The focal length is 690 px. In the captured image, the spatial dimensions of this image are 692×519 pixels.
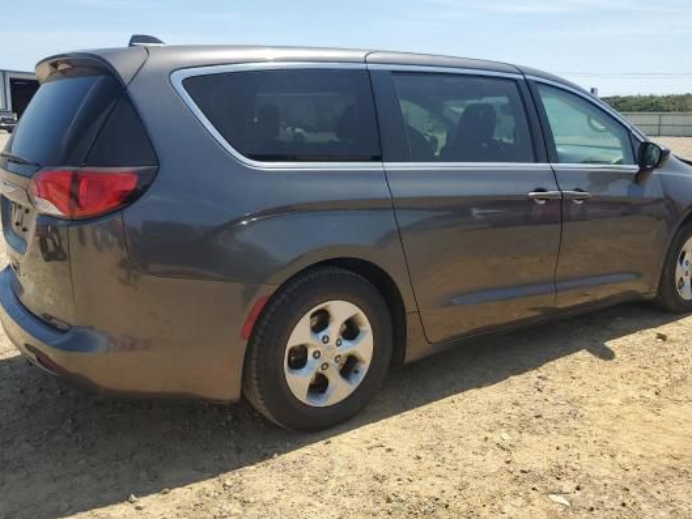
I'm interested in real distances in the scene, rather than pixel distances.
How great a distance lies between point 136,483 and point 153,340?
61 centimetres

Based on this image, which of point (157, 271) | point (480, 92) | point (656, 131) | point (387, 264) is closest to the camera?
point (157, 271)

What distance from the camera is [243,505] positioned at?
9.16 feet

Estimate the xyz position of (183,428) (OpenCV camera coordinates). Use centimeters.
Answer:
(-79, 82, 345)

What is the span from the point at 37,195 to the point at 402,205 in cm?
165

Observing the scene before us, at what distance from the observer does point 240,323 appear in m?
3.01

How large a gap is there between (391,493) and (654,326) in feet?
9.59

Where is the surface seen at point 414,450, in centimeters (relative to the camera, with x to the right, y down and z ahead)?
(31, 88, 321)

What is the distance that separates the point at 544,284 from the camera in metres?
4.17

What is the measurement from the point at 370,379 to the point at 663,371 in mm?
1886

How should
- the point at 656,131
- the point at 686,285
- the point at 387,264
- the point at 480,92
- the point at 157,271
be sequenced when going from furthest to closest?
the point at 656,131, the point at 686,285, the point at 480,92, the point at 387,264, the point at 157,271

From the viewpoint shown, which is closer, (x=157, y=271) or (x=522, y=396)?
(x=157, y=271)

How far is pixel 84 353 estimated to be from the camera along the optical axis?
2870mm

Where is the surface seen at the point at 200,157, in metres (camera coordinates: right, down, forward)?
(-0.61, -0.43, 2.93)

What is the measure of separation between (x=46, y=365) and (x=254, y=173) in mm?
1200

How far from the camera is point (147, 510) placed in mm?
2774

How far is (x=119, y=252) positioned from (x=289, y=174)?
81 cm

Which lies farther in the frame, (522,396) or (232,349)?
(522,396)

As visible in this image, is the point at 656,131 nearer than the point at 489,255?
No

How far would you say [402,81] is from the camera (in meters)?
3.67

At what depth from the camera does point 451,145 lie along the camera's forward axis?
3.80m

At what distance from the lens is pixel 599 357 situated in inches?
170

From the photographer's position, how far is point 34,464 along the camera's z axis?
3.11 m
